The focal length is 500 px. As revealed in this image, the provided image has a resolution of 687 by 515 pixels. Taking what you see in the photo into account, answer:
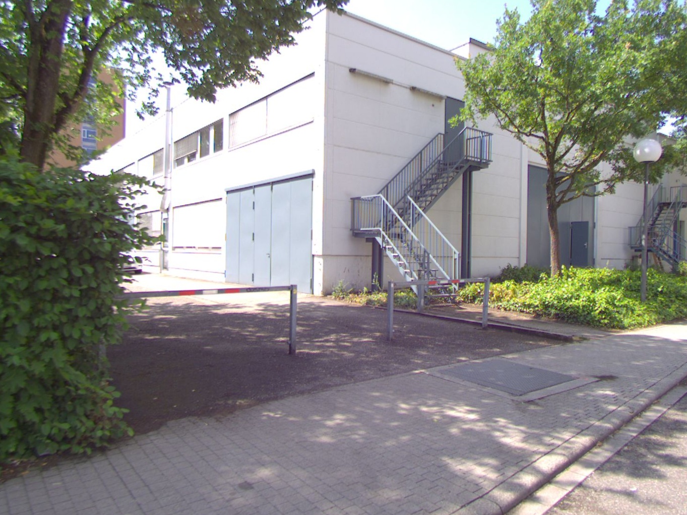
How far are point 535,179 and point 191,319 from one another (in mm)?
16154

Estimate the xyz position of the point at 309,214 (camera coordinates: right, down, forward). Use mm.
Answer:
(-985, -1189, 14388)

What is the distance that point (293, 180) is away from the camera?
14982mm

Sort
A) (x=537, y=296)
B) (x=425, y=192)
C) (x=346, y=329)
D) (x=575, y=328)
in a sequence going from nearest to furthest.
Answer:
(x=346, y=329)
(x=575, y=328)
(x=537, y=296)
(x=425, y=192)

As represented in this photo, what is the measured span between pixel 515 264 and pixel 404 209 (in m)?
7.73

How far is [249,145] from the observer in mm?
17335

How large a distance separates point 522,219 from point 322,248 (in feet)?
32.1

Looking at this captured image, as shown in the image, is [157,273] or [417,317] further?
[157,273]

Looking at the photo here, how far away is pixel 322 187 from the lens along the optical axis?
13845 millimetres

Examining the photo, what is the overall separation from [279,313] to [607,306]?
6525 millimetres

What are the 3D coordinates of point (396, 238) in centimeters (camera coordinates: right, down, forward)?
(163, -58, 1551)

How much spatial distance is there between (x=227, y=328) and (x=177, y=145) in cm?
1779

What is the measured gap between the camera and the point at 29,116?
688 cm

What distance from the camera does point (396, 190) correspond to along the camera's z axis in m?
15.5

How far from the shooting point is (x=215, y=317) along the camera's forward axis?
9493 millimetres

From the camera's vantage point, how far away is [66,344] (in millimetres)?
6709

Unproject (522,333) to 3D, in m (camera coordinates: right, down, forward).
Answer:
(3.14, 1.28, 8.86)

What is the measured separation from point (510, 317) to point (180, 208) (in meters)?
16.9

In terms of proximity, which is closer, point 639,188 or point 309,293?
point 309,293

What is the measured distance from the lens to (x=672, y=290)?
12.2 m

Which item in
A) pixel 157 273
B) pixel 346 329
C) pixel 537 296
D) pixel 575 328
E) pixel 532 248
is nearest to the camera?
pixel 346 329

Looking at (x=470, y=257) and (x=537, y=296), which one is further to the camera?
(x=470, y=257)

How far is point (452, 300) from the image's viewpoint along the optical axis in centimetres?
1253
